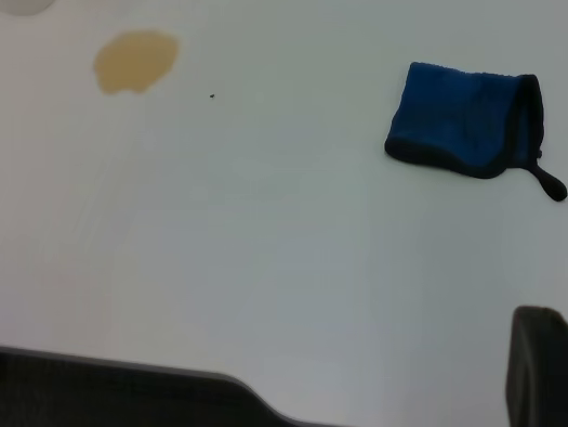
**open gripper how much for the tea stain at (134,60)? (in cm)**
7.4

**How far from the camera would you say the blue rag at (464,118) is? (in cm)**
57.6

